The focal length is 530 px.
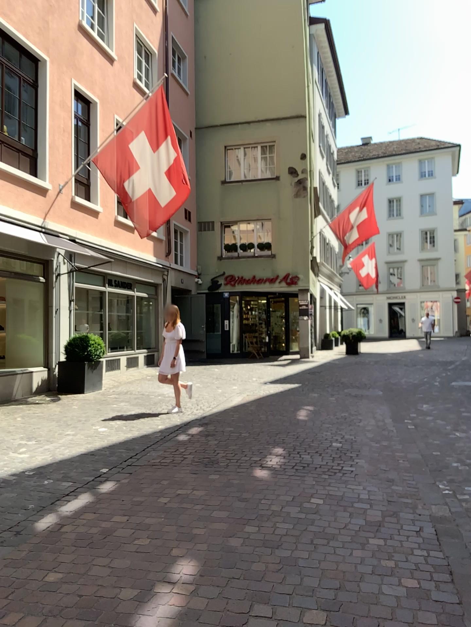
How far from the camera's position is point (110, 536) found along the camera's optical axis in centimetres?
339

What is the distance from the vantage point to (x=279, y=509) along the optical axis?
3799mm

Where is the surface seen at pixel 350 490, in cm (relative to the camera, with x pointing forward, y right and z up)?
(414, 90, -140)

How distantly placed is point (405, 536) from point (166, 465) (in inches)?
91.3

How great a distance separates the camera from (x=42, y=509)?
3.94 m

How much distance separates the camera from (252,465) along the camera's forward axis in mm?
4773

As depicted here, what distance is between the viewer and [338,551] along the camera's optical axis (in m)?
3.16

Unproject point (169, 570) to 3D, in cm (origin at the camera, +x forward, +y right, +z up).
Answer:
(288, -37, -141)

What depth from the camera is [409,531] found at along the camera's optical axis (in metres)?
3.47

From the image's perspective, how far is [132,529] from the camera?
11.5 ft

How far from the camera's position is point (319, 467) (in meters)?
4.63

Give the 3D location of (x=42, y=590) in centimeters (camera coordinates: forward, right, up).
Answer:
(270, -100, -143)

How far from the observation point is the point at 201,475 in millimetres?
4598

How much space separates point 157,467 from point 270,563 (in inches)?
83.4
